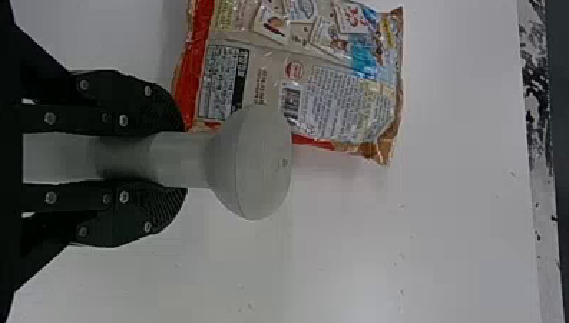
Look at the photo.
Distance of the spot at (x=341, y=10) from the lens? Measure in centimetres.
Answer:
29.2 centimetres
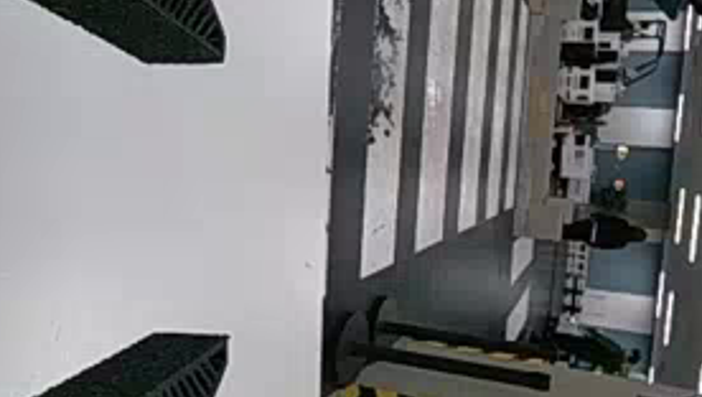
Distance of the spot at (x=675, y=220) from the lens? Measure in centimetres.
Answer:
1021.6 centimetres
